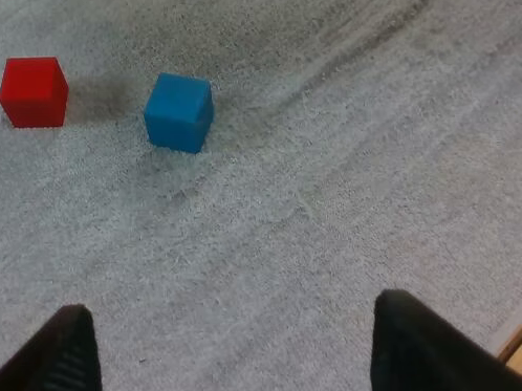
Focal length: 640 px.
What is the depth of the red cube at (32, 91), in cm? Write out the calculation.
Actual span: about 5.3 cm
Edges: (32, 58), (34, 127)
Apparent span = sqrt((34 - 32)^2 + (127 - 58)^2) = 69 px
Depth = focal length * actual span / apparent span = 640 * 5.3 / 69 = 49.2 cm
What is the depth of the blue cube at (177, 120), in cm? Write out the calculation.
Actual span: about 5.6 cm
Edges: (172, 149), (185, 75)
Apparent span = sqrt((185 - 172)^2 + (149 - 75)^2) = 75 px
Depth = focal length * actual span / apparent span = 640 * 5.6 / 75 = 47.8 cm
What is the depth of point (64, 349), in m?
0.094
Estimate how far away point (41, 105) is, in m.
0.472
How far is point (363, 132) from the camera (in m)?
0.475
